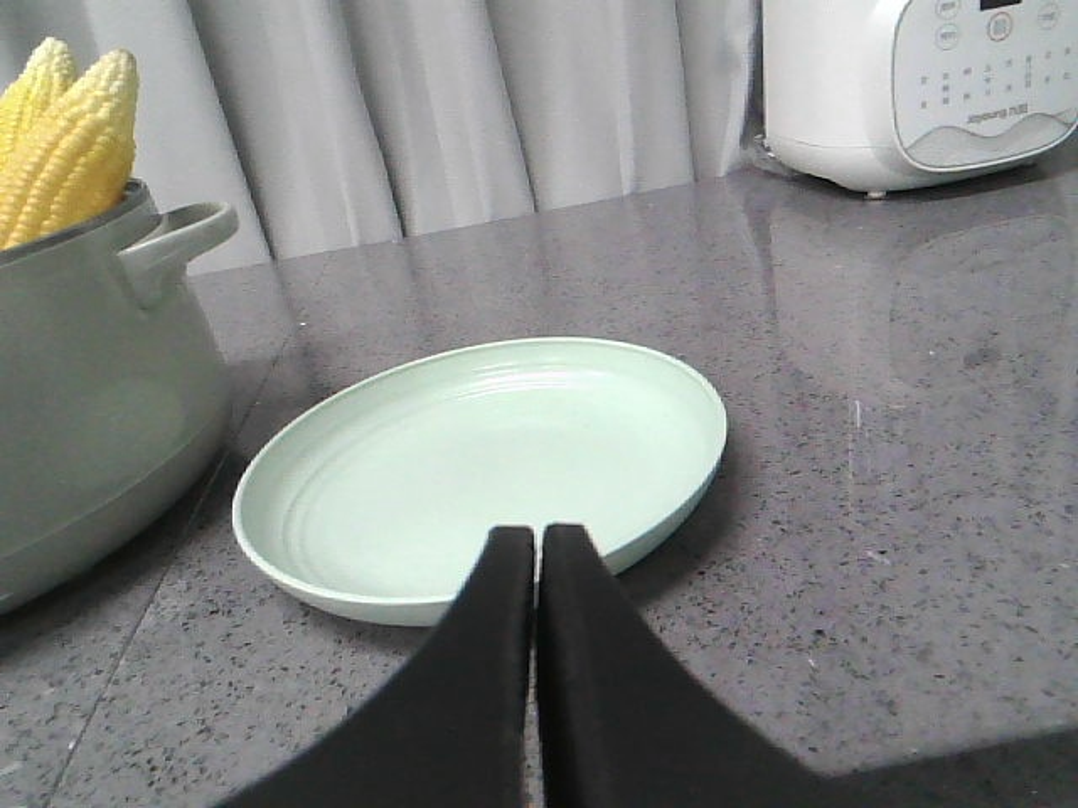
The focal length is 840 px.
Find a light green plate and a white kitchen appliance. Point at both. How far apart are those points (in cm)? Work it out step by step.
Light green plate: at (368, 505), depth ~ 35.2 cm
White kitchen appliance: at (888, 93), depth ~ 57.8 cm
Offset across the image ~ 40.0 cm
Depth offset = 57.8 - 35.2 = 22.6 cm
Total distance = sqrt(offset across the image**2 + depth offset**2) = sqrt(40.0**2 + 22.6**2) = 45.9 cm
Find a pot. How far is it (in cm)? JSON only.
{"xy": [113, 382], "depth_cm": 32.9}
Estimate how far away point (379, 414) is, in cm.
41.0
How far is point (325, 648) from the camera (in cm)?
28.7
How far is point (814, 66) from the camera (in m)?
0.63
